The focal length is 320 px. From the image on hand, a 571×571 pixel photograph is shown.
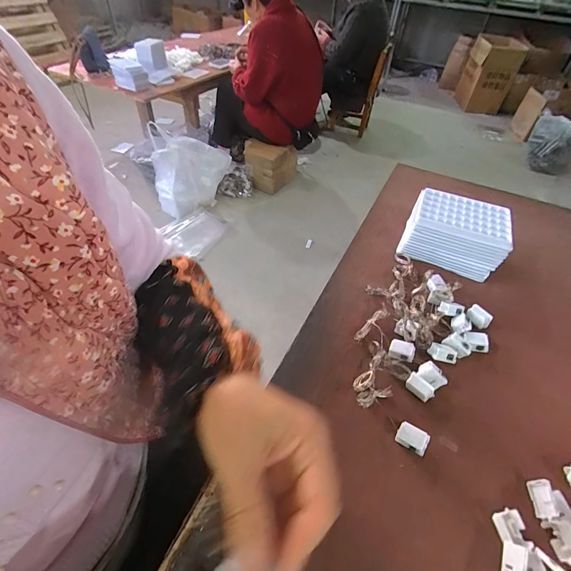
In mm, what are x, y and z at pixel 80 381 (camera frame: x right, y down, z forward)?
(-138, 65, 218)

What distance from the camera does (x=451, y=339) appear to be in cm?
38.1

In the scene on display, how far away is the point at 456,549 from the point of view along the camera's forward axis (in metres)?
0.266

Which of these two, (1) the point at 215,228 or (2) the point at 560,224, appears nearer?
(2) the point at 560,224

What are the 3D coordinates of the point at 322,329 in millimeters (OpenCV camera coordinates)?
(46, 54, 404)

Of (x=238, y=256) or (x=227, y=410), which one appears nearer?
(x=227, y=410)

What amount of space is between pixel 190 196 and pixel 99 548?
1541 mm

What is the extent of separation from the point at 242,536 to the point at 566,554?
0.921ft

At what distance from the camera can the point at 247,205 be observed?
1.827 m

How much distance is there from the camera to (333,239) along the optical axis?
1615mm

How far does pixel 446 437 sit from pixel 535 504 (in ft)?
0.270

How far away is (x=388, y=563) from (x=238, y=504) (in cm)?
16.5

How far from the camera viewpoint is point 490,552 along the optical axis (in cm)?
26.5

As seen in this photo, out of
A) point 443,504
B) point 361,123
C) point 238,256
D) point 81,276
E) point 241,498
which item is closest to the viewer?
point 241,498

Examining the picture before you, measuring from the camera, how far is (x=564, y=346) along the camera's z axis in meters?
0.401

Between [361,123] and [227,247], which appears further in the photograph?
[361,123]

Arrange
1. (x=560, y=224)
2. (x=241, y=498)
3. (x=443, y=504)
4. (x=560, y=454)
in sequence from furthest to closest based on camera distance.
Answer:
1. (x=560, y=224)
2. (x=560, y=454)
3. (x=443, y=504)
4. (x=241, y=498)

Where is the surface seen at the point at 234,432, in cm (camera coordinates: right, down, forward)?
(-3.2, 9.1, 20.2)

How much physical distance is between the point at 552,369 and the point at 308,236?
136.4 cm

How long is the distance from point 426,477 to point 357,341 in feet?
0.488

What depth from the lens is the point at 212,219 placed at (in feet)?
5.553

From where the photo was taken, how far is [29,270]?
0.183 metres

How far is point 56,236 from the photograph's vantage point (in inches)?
7.38
